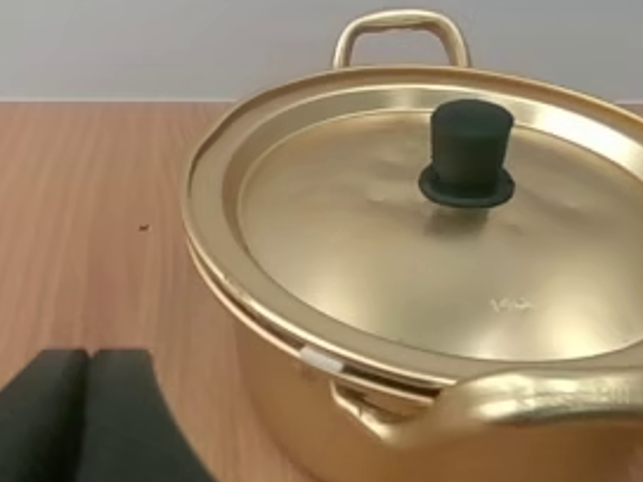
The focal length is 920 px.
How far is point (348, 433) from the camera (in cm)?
24.2
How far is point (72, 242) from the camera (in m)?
0.389
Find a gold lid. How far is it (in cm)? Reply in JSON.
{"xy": [625, 253], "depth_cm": 25.6}
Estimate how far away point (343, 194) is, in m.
0.280
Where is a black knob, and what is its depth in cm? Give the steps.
Pixel: (466, 173)
Edges: (466, 100), (466, 206)
Size in the image = 206 - 100 = 106 px
Actual size ~ 3.2 cm
Depth = focal length * actual size / size in the image = 920 * 3.2 / 106 = 27.8 cm
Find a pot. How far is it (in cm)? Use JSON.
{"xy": [476, 272], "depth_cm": 24.7}
